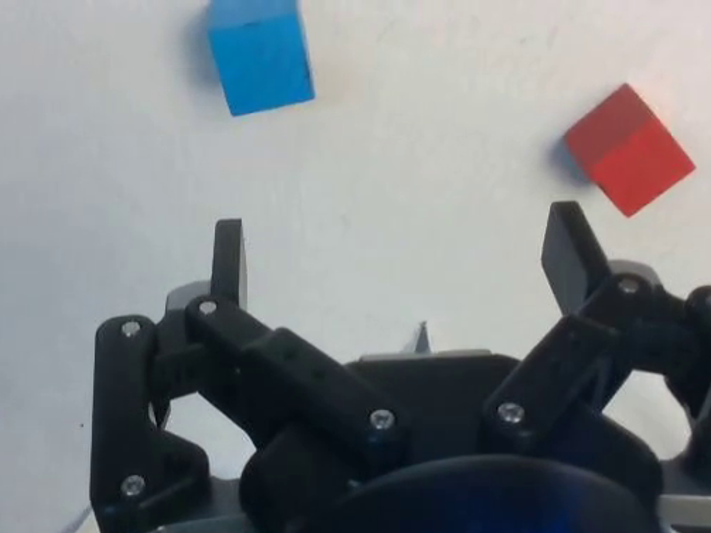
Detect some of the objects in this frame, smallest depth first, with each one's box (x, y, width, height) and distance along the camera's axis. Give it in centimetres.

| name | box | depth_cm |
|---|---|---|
| blue cube | [209, 0, 105, 116] | 46.0 |
| red cube | [565, 85, 130, 131] | 50.8 |

